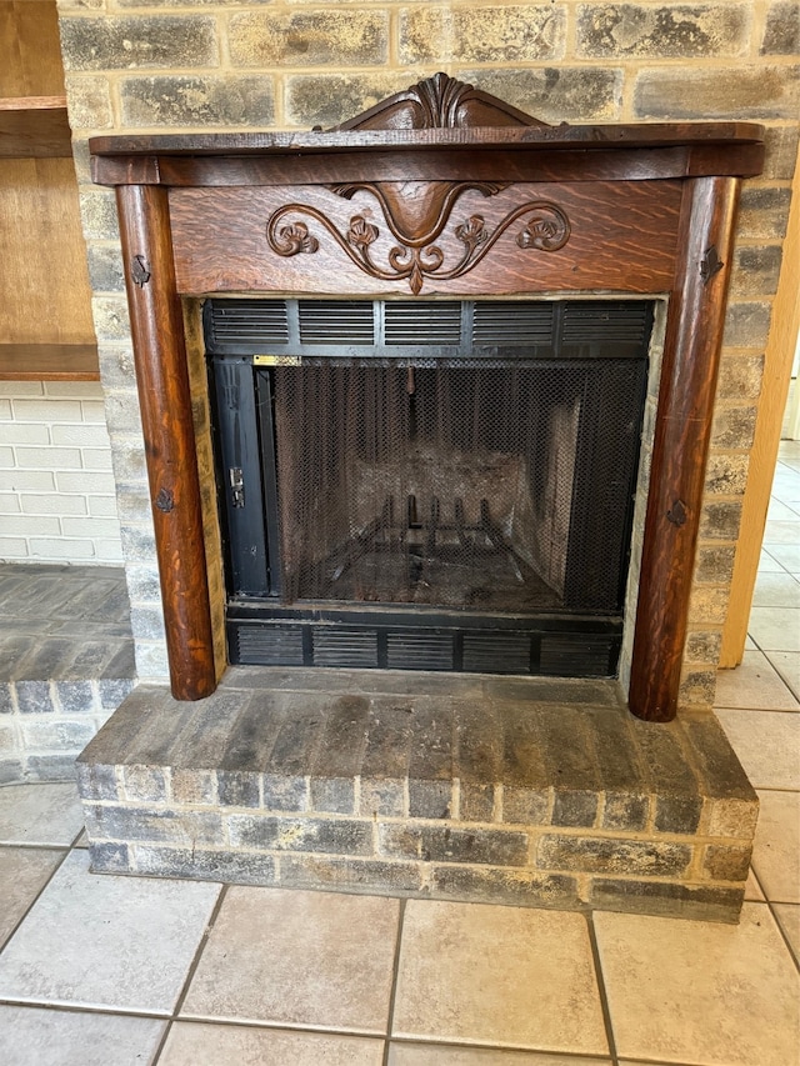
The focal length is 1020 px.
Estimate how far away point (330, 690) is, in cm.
193.1
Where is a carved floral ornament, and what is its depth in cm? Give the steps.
Pixel: (416, 229)
Edge pixels: (266, 231), (569, 226)
Size in pixels = √((569 − 266)² + (231 − 226)²) = 303 px
Physical size ≈ 48.0 cm
Depth = focal length × physical size / size in pixels = 1020 × 48.0 / 303 = 161.6 cm
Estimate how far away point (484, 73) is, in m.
1.599
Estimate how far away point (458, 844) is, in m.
1.708
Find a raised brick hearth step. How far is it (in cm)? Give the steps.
Pixel: (424, 792)
Edge pixels: (79, 767), (754, 812)
Size in pixels = √((754 − 79)² + (812 − 767)²) = 676 px
Physical size ≈ 114.3 cm
Depth = focal length × physical size / size in pixels = 1020 × 114.3 / 676 = 172.5 cm
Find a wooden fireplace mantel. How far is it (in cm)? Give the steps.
Pixel: (435, 240)
Edge pixels: (130, 275), (725, 295)
Size in pixels = √((725 − 130)² + (295 − 275)²) = 595 px
Physical size ≈ 94.4 cm
Depth = focal length × physical size / size in pixels = 1020 × 94.4 / 595 = 161.8 cm
